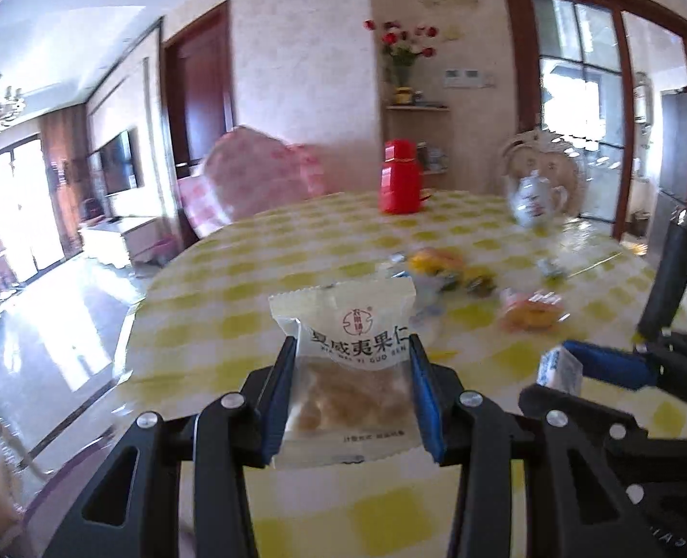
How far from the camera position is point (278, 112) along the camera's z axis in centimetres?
155.1

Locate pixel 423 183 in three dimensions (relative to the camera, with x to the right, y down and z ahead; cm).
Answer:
(45.1, -53.8, 158.3)

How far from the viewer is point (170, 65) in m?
1.81

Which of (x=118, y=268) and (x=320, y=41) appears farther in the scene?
(x=118, y=268)

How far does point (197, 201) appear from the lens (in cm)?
121.4

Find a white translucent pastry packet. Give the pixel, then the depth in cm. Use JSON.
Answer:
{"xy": [346, 377], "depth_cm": 10.4}

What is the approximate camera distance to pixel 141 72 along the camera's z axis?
193.4cm

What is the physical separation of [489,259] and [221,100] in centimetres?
212.2

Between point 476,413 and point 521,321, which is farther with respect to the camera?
point 521,321

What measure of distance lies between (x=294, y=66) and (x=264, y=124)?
0.42 m

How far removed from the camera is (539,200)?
0.69 metres

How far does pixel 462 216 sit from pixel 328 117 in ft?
3.28

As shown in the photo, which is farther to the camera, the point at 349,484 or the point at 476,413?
the point at 349,484

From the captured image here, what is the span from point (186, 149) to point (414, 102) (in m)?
1.97

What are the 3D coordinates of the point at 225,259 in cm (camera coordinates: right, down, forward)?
(-28.5, -4.5, 68.1)

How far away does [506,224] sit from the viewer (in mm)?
773

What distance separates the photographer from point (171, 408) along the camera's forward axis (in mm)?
288

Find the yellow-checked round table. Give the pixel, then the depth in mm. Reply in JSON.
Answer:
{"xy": [238, 300], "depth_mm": 506}

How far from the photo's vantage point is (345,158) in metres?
1.51
